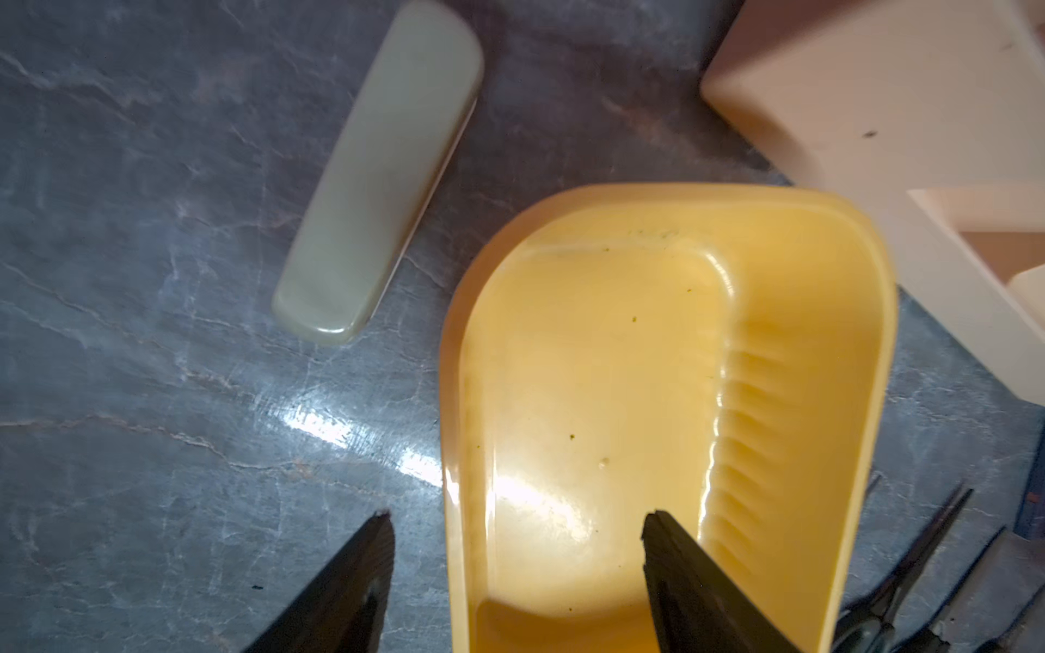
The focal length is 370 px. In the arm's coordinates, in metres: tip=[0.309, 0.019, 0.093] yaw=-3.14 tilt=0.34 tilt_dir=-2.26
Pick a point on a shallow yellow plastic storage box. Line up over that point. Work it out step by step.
Shallow yellow plastic storage box: pixel (669, 332)
Going straight down, the gripper lands at: (480, 402)
Gap right in the picture ≈ 0.097 m
Gap up in the picture ≈ 0.027 m
Picture right, in the arm's axes = (cos(yaw), sin(yaw)) = (cos(-3.14), sin(-3.14)) = (-1.000, -0.002)
Picture up, in the arm's axes = (-sin(yaw), cos(yaw)) = (0.002, -1.000)
Move = gap right × picture right + gap up × picture up = 0.097 × (-1.000, -0.002) + 0.027 × (0.002, -1.000) = (-0.097, -0.027) m
New position = tip + move = (0.309, 0.019) + (-0.097, -0.027) = (0.212, -0.008) m
Length of the move = √((-0.097)² + (-0.027)²) = 0.101 m
Lined up already (within 0.02 m)? 0.101 ≥ 0.02, so no
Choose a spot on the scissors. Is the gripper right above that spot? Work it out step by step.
Scissors: pixel (865, 633)
Going straight down, the gripper lands at: (480, 402)
Gap right in the picture ≈ 0.277 m
Gap up in the picture ≈ -0.192 m
Picture right, in the arm's axes = (cos(yaw), sin(yaw)) = (cos(-3.14), sin(-3.14)) = (-1.000, -0.002)
Picture up, in the arm's axes = (-sin(yaw), cos(yaw)) = (0.002, -1.000)
Move = gap right × picture right + gap up × picture up = 0.277 × (-1.000, -0.002) + (-0.192) × (0.002, -1.000) = (-0.277, 0.191) m
New position = tip + move = (0.309, 0.019) + (-0.277, 0.191) = (0.032, 0.210) m
Length of the move = √((-0.277)² + 0.191²) = 0.336 m
Lined up (within 0.02 m)? 0.336 ≥ 0.02, so no
